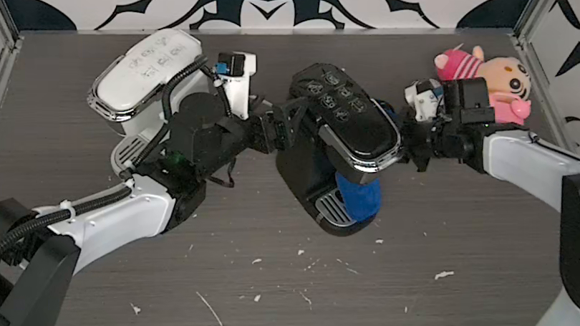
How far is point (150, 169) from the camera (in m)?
0.684
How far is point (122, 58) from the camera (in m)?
0.862
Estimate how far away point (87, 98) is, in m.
0.827
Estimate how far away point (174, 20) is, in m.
1.242
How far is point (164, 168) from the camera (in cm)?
69.2
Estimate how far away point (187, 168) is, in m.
0.681
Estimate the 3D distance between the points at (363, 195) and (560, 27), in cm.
57.6
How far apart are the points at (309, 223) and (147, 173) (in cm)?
38.3
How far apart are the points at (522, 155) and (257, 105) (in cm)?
38.1
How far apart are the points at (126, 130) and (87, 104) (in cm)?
7.2
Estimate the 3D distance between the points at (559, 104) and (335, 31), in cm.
50.2
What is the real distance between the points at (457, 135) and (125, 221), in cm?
45.7
